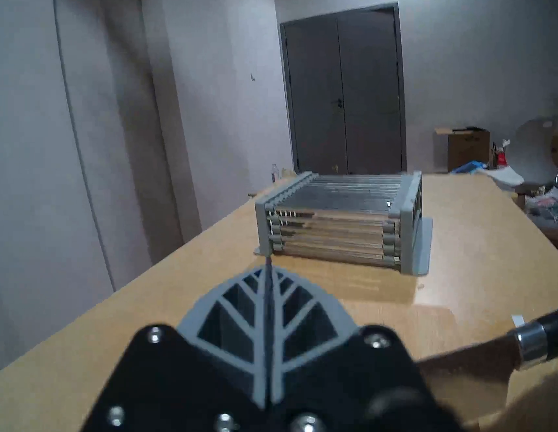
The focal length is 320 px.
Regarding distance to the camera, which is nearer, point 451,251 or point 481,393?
point 481,393

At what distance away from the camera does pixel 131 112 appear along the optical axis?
1.809 metres

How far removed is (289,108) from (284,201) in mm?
4164

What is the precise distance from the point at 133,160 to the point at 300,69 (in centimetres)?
306.7

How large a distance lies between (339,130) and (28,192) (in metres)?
3.753

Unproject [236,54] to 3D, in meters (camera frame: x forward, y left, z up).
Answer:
(3.085, 0.443, 1.658)

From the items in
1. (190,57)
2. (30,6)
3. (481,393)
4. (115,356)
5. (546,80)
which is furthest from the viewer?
(546,80)

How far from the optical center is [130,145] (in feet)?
5.977

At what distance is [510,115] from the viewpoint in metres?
3.471

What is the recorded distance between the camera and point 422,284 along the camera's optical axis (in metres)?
0.387

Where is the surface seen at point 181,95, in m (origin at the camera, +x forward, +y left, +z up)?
(1.959, 0.638, 0.774)

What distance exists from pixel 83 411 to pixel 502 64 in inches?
181.24

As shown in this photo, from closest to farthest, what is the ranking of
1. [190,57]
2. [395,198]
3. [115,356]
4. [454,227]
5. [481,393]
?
[481,393], [115,356], [395,198], [454,227], [190,57]

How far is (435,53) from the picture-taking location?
353.7 cm

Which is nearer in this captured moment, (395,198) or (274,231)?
(395,198)

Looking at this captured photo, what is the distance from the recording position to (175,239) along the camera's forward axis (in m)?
2.238

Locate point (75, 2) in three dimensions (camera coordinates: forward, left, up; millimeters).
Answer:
(1381, 1073, 1101)

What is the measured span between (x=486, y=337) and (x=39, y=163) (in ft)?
4.830

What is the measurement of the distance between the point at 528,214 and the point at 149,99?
110.46 inches

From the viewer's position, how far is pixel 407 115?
389.4 cm

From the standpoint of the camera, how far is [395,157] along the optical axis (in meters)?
4.087

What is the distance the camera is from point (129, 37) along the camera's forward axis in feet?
5.731

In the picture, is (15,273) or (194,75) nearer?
(15,273)
